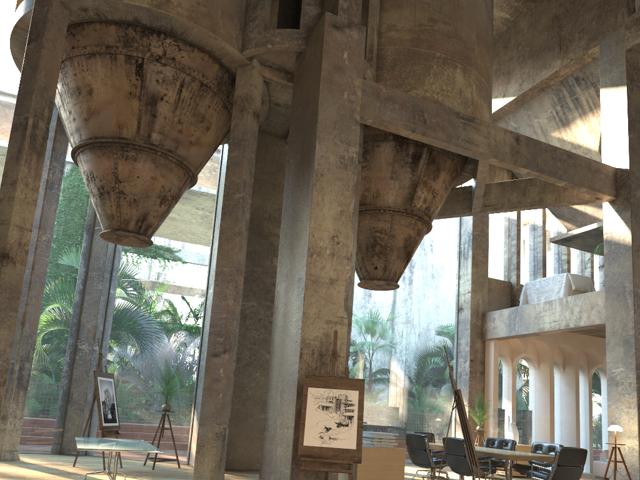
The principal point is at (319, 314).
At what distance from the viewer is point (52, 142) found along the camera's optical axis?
9.86 m

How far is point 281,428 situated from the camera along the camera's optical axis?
682cm

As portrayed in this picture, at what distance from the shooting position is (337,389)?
6.26m

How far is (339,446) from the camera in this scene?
19.6ft

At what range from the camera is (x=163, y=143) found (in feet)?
27.5

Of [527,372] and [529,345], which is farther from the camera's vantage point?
[527,372]

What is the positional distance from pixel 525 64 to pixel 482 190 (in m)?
5.16

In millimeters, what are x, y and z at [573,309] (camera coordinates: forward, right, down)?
(11917, 5499, -113)

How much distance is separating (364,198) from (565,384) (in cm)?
913

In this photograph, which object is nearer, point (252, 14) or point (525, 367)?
point (252, 14)

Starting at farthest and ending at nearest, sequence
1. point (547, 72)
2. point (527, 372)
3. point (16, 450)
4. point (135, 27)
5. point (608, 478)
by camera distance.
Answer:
point (527, 372) → point (608, 478) → point (547, 72) → point (16, 450) → point (135, 27)

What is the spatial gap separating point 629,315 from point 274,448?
7.36 meters

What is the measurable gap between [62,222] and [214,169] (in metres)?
13.6

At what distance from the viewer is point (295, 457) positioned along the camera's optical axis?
6419 millimetres

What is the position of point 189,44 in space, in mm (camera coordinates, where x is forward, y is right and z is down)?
(8086, -1928, -3969)

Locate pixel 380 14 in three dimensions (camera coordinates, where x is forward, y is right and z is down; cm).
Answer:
(957, 106, -522)

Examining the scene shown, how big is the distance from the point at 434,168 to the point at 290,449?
6133mm

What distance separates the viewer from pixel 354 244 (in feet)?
29.3

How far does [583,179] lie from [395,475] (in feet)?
22.8

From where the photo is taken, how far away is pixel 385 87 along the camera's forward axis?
8802mm

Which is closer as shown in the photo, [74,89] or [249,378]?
[74,89]

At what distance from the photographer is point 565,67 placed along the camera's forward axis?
1269 cm

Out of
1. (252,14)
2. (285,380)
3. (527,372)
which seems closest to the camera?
(285,380)
